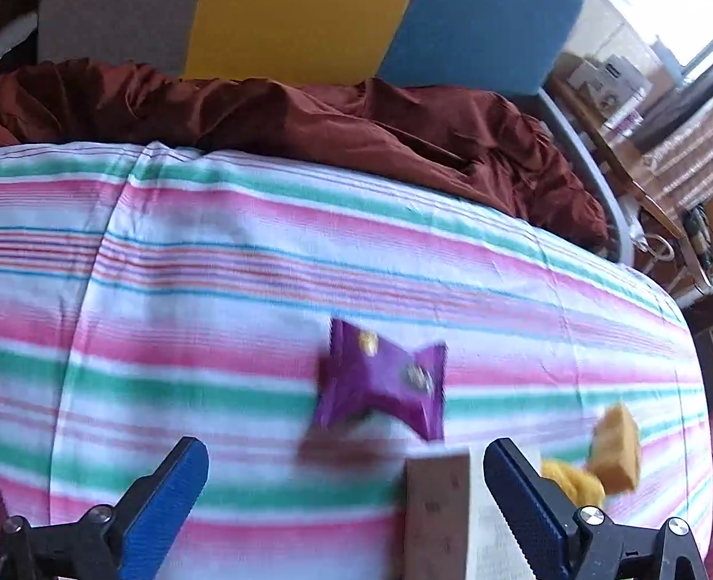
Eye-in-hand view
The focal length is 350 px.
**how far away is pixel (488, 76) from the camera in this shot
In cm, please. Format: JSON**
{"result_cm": 63.3}

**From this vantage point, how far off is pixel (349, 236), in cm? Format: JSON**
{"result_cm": 22.1}

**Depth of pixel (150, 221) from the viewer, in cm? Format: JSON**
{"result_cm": 18.0}

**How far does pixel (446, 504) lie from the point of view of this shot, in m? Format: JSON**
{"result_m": 0.129}

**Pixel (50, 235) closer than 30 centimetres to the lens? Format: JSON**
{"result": true}

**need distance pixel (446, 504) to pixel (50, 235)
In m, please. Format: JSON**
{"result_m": 0.259}

